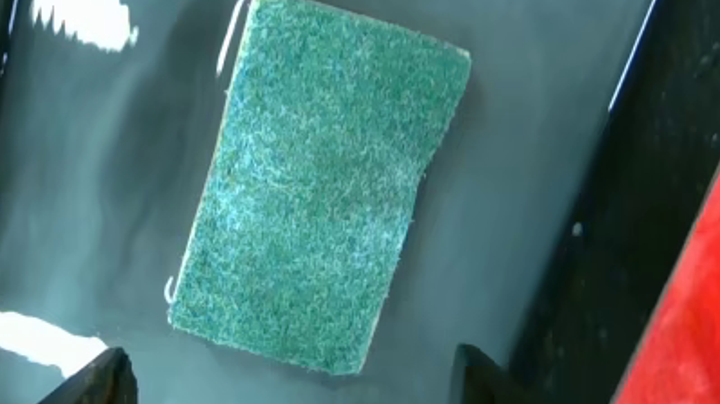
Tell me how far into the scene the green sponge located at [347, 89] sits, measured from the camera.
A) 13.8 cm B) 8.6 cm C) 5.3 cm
A) 13.8 cm
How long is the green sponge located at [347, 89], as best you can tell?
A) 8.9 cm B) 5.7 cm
A) 8.9 cm
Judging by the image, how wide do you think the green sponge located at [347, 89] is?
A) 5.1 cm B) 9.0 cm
A) 5.1 cm
